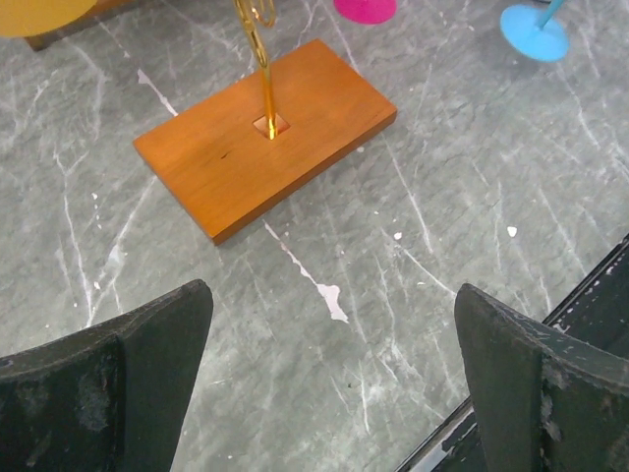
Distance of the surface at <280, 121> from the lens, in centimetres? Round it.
about 39 cm
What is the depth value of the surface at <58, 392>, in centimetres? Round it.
about 7 cm
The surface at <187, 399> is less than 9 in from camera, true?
yes
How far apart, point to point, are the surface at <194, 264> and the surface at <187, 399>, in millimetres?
about 231 mm
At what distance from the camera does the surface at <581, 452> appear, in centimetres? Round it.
about 6 cm
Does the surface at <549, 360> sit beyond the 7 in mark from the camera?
no
